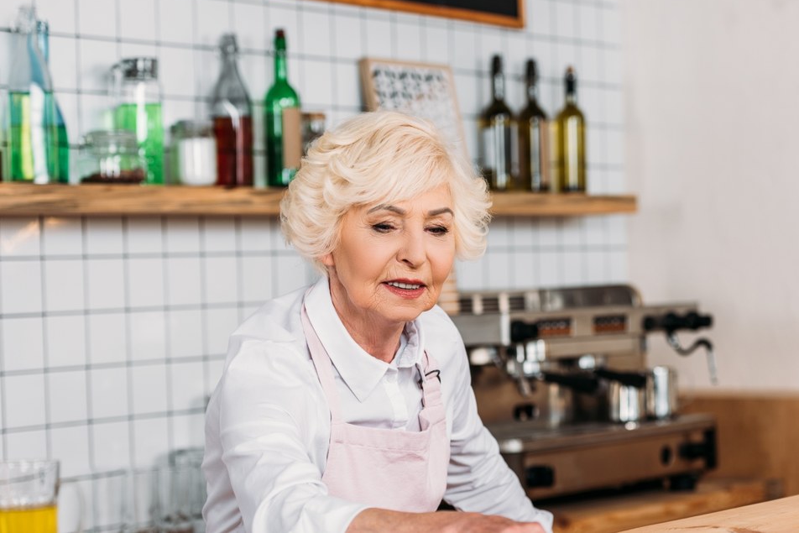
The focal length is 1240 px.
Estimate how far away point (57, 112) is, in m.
2.518
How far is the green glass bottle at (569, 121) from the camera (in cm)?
343.8
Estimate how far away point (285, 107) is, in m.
2.826
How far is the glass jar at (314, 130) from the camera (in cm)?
289.8
